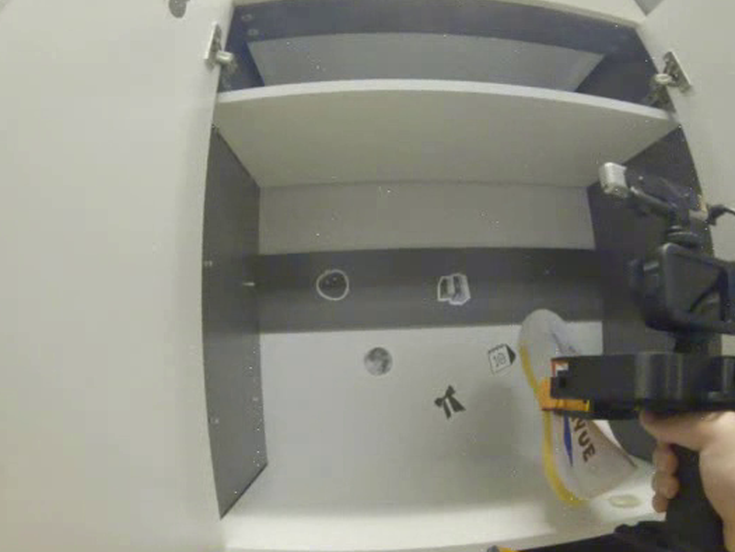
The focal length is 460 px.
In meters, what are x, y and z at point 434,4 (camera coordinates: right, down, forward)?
(0.080, -0.370, 0.435)

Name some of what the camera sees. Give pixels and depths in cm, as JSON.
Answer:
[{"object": "white shoe cabinet", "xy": [424, 129], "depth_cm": 46.1}]

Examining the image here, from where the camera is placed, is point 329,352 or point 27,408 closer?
point 27,408

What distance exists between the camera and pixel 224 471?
0.37 metres

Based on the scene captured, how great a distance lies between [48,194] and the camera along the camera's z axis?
153 mm

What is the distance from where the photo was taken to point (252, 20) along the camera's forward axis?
45.2cm

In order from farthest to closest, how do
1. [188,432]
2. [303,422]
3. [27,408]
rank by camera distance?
[303,422] → [188,432] → [27,408]

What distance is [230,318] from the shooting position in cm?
44.6

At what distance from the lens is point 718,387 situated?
0.18m

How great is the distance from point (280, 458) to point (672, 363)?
19.40 inches

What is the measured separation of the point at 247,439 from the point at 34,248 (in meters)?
0.39

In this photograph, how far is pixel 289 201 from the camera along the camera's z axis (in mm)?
583

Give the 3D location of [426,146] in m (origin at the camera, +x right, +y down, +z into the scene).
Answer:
(0.068, -0.172, 0.498)

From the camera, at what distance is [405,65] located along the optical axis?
0.57m

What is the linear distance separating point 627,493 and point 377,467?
0.32 meters

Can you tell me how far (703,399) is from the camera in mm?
183

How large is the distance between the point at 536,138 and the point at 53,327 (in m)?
0.49

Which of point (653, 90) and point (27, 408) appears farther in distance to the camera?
point (653, 90)
